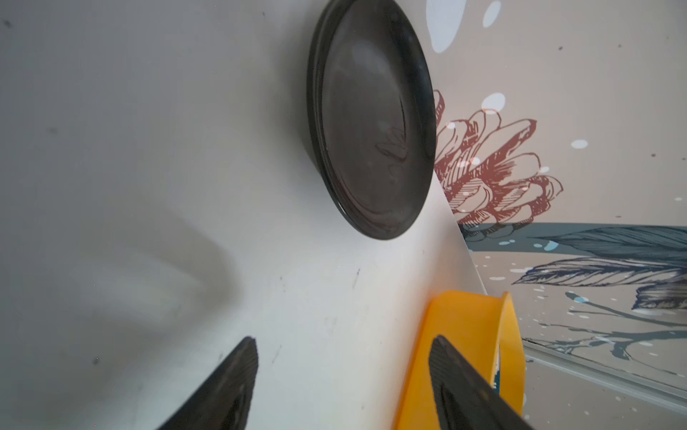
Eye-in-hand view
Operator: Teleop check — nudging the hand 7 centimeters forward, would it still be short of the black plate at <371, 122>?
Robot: yes
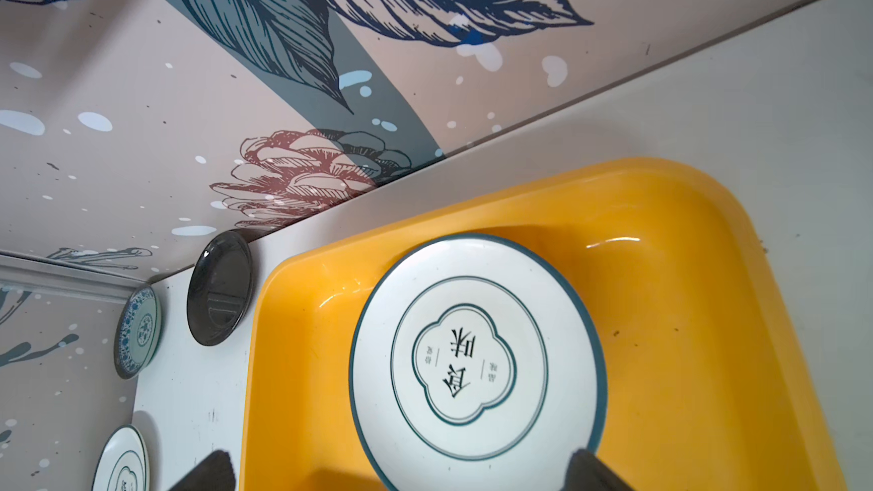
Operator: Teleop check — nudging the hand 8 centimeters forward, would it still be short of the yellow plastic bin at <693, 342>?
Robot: yes
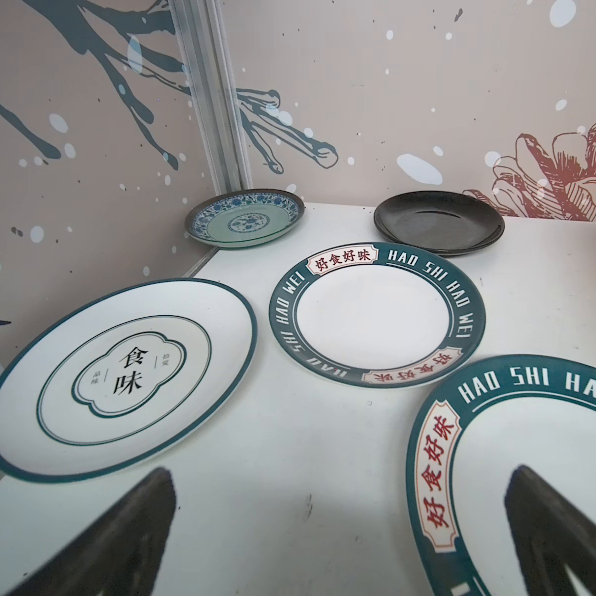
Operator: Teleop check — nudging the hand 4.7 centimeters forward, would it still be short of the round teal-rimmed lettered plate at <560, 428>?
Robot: yes
